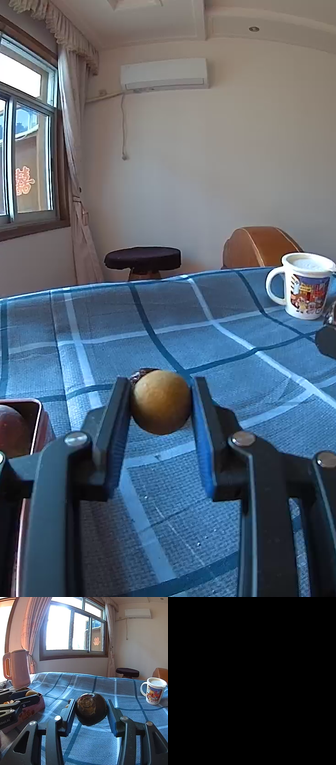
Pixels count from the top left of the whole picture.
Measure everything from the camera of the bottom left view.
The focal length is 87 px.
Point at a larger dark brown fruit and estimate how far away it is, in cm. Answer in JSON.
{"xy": [91, 710], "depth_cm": 9.5}
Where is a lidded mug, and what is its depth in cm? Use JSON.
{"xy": [154, 691], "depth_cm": 26.8}
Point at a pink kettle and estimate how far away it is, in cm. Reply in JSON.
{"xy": [19, 668], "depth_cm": 37.8}
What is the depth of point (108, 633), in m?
2.160
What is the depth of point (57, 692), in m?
0.385
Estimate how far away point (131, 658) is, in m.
2.196
